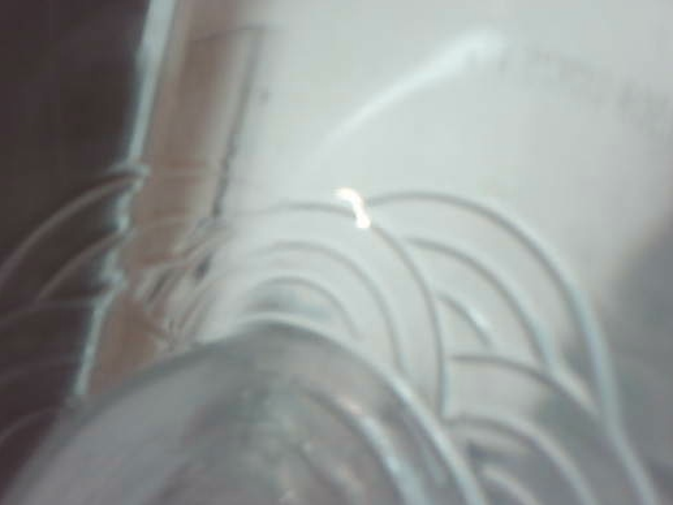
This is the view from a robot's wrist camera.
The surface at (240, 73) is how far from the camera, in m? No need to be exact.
0.36
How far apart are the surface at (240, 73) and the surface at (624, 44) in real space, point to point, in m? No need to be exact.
0.24
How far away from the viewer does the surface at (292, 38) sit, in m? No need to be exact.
0.32
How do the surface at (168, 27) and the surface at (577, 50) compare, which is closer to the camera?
surface at (577, 50)
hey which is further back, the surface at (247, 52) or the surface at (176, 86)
surface at (176, 86)
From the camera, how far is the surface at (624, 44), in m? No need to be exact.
0.17
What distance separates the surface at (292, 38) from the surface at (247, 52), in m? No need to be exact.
0.05
